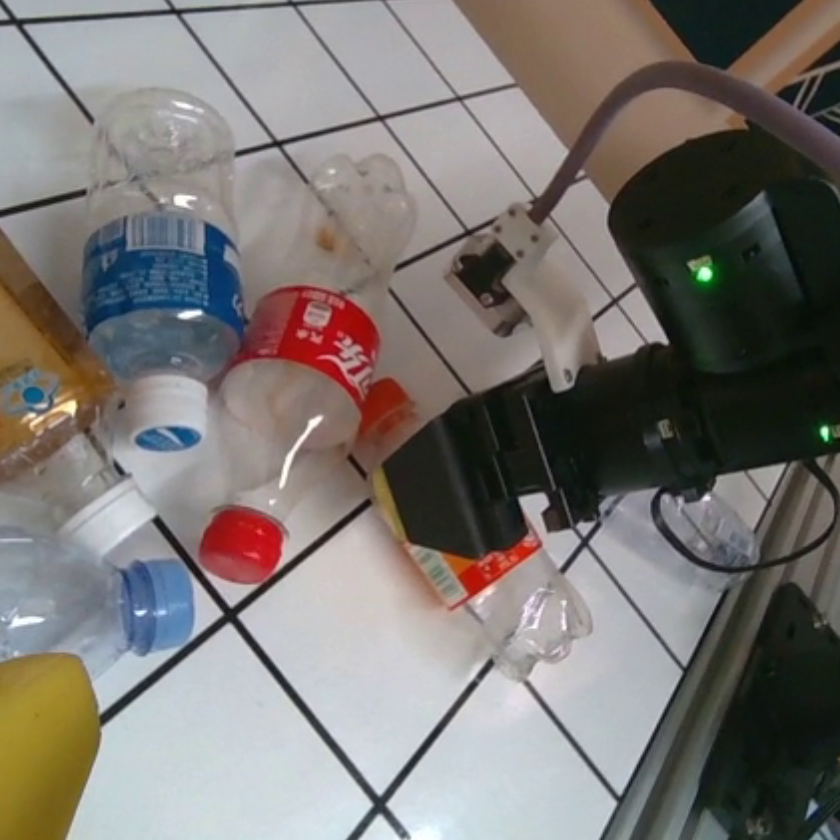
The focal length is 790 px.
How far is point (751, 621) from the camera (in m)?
0.52
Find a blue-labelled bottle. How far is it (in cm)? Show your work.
Location: (162, 258)
Edges: (85, 274), (238, 264)
Span in the image = sqrt((238 - 85)^2 + (274 - 264)^2) = 153 px
Physical span ≈ 5.9 cm
Distance from the camera = focal length * physical span / span in the image = 790 * 5.9 / 153 = 30.5 cm
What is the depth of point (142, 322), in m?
0.30
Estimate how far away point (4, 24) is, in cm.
38.9
